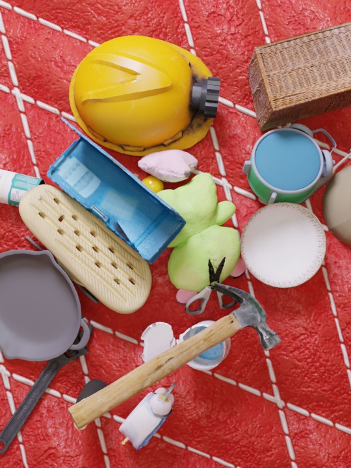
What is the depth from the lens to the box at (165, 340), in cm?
97.0
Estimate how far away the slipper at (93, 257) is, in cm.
99.2
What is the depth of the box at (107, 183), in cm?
90.8
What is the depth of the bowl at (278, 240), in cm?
101.4
